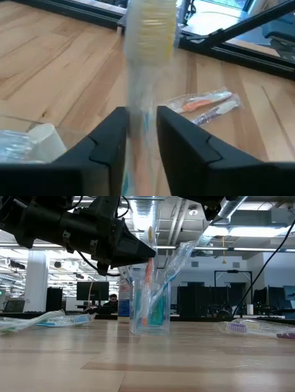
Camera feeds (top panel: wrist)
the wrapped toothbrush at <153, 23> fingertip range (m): 0.044
